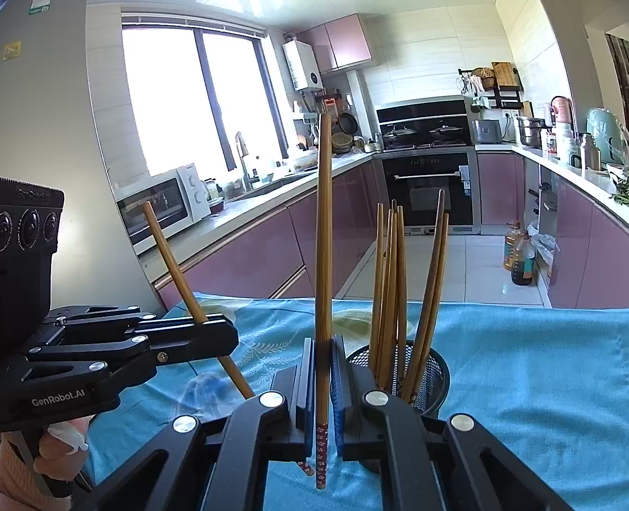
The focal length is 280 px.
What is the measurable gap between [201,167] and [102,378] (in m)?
1.81

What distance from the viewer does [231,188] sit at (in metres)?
1.60

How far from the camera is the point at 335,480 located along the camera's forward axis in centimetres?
19.0

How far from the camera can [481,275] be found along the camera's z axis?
1.63 m

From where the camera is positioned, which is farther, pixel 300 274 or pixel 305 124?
pixel 305 124

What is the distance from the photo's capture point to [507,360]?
248 millimetres

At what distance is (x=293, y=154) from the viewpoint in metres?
2.34

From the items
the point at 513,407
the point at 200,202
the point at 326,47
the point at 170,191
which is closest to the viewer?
the point at 513,407

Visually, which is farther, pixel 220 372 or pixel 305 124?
pixel 305 124

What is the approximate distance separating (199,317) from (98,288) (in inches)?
21.15

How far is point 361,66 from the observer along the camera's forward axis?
7.645ft

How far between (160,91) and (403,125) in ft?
6.71

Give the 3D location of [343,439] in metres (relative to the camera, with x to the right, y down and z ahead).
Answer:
(0.008, 0.050, 0.063)

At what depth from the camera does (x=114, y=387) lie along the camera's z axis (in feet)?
0.25

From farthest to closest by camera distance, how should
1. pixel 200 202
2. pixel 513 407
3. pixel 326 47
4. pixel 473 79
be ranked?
pixel 326 47 > pixel 473 79 > pixel 200 202 > pixel 513 407

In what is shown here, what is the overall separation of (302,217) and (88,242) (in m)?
1.02

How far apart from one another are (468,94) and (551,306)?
2083 mm

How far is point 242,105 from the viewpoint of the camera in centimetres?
196.9

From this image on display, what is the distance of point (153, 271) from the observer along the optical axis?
0.70 metres

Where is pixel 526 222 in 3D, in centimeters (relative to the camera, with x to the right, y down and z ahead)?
(155.8, -28.1, 161.3)

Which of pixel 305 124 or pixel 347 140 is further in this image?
pixel 347 140

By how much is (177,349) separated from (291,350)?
29.0cm

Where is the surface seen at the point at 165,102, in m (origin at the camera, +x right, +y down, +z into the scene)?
(-0.908, -0.953, 1.338)
